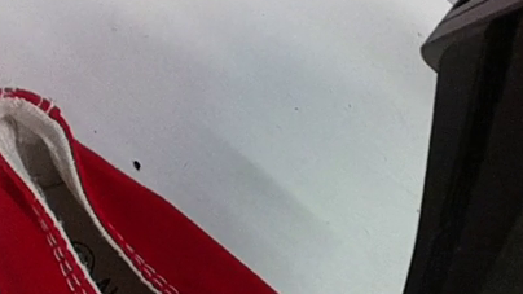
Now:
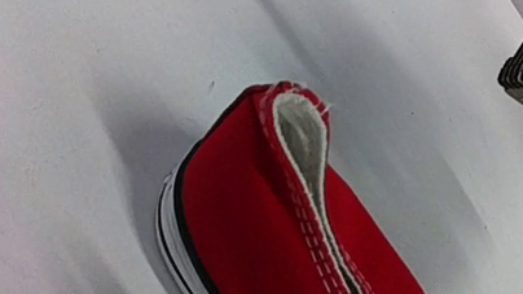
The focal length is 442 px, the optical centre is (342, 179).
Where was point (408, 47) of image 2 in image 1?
[286, 43]
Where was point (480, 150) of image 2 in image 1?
[397, 129]
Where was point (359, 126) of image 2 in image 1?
[226, 135]
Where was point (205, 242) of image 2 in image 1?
out of view
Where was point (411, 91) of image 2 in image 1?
[293, 86]
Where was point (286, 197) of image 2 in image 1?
[25, 210]
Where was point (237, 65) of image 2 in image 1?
[75, 105]
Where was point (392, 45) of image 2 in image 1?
[265, 46]
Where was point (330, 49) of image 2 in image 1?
[186, 66]
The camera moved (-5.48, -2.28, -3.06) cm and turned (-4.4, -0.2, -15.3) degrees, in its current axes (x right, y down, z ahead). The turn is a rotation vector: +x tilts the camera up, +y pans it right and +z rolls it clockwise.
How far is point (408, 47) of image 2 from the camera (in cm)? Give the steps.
Match in image 1: (286, 43)
Lens distortion: too large to triangulate
Estimated depth ≈ 30.1 cm
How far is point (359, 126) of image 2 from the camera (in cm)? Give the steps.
Match in image 1: (226, 135)
Lens distortion: small
With the camera's turn undone = (226, 135) rotated by (4.4, 0.2, 15.3) degrees = (247, 71)
Parallax in x = 247 - 359 = -112 px
Pixels from centre = 247 - 342 = -95 px
Depth = (focal length * move right - pixels from centre * move ahead) / parallax = (442 * (-5.48) - (-95) * (-3.06)) / (-112) = (-2422.16 - 290.7) / (-112) = -2712.86 / (-112) = 24.2 cm
